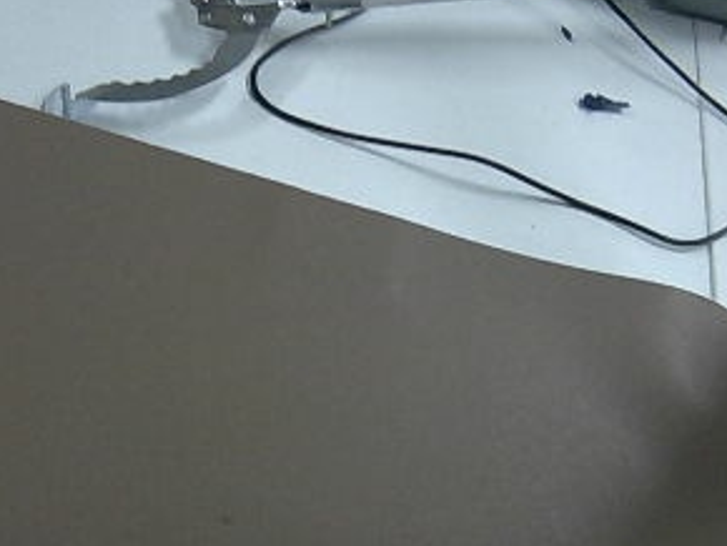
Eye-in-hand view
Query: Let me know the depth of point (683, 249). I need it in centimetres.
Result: about 57.5 cm
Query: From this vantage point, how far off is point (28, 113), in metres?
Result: about 0.364 m
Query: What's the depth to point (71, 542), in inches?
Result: about 10.7 in
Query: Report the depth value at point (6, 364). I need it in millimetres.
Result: about 300 mm
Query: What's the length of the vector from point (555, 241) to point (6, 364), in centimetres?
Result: about 31.5 cm
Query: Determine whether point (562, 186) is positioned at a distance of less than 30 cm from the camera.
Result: no
